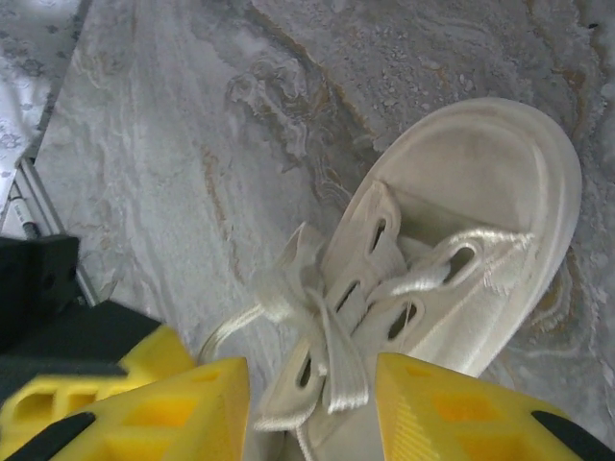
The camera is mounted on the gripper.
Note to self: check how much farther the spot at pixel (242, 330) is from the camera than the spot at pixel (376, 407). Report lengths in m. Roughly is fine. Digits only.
0.14
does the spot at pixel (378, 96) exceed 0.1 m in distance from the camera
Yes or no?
Yes.
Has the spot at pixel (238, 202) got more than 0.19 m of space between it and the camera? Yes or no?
Yes.
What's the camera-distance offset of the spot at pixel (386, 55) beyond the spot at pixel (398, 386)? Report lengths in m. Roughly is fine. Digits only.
0.15
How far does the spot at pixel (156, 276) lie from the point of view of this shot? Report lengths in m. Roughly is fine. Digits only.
0.35
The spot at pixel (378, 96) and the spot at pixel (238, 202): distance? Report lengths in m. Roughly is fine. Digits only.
0.13
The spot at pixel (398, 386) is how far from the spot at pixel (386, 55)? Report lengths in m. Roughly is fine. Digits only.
0.21
